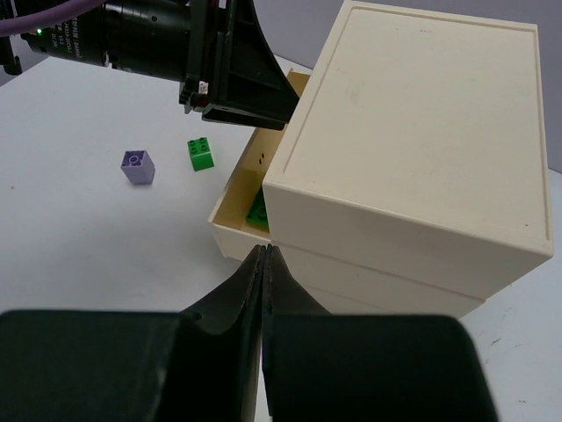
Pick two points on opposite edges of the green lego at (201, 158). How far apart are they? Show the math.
Actual span ≈ 4.9 cm
Edges: (196, 139), (204, 169)
Span in pixels = √((204 - 196)² + (169 - 139)²) = 31 px
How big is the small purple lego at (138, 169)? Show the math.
Actual span ≈ 5.0 cm
Edges: (138, 150), (138, 184)
Span in pixels = 184 - 150 = 34 px
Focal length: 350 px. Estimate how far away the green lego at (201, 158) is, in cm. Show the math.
Distance = focal length × actual span / span in pixels = 350 × 4.9 / 31 = 55.3 cm
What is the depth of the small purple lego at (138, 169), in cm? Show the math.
Distance = focal length × actual span / span in pixels = 350 × 5.0 / 34 = 51.5 cm
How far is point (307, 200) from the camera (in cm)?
21.9
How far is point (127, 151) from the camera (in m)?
0.505
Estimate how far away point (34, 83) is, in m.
0.666
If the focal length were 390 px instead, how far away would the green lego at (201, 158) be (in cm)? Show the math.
Distance = focal length × actual span / span in pixels = 390 × 4.9 / 31 = 61.6 cm
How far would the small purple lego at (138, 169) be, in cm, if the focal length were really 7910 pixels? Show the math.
Distance = focal length × actual span / span in pixels = 7910 × 5.0 / 34 = 1163.2 cm
